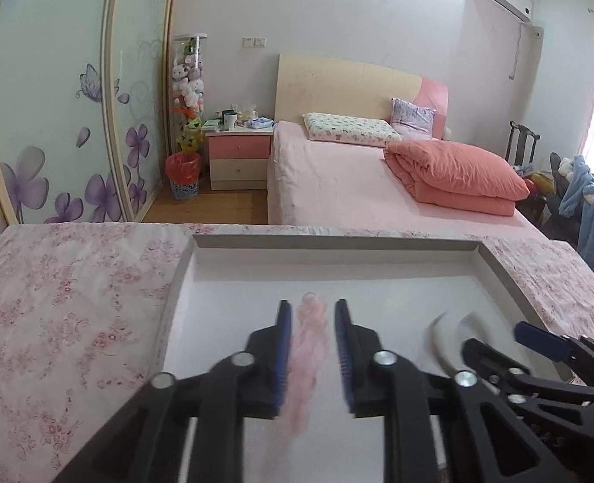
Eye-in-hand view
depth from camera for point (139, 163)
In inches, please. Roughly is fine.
58 inches
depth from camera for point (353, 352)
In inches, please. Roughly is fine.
3 inches
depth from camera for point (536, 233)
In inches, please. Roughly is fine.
40 inches
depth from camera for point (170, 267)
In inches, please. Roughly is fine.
10 inches
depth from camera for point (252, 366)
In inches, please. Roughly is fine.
3 inches
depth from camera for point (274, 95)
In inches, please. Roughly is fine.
74 inches
